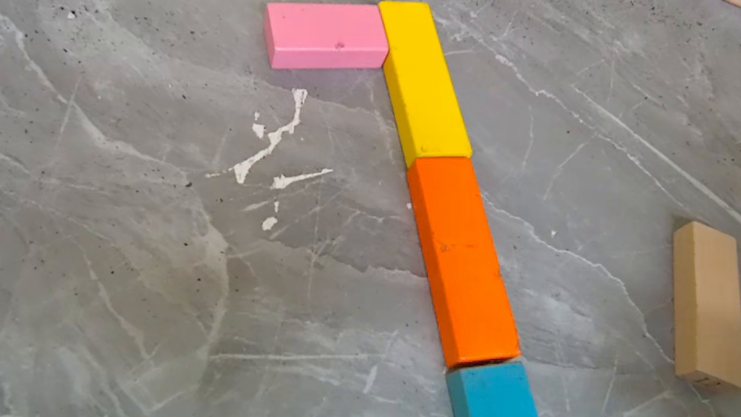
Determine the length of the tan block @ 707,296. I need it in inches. close to 3.0 inches
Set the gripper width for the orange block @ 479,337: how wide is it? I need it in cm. Just about 3.2 centimetres.
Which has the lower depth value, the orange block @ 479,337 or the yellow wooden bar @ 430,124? That would be the orange block.
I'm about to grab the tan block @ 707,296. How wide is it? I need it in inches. roughly 1.2 inches
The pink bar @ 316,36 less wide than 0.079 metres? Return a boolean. True
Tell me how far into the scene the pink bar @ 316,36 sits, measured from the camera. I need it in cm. 27.2 centimetres, roughly.
